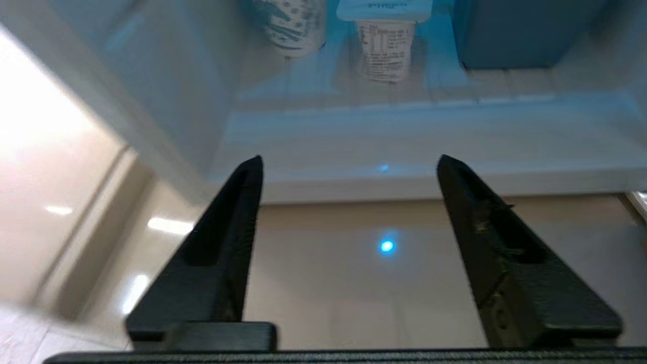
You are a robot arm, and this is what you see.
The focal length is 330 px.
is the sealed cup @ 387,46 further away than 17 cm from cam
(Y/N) Y
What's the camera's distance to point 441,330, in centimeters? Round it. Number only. 23
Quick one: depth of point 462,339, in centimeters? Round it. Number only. 22
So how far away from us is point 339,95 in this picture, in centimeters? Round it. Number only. 27
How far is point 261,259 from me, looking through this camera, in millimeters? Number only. 269
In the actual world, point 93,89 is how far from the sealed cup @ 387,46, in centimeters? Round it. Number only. 19
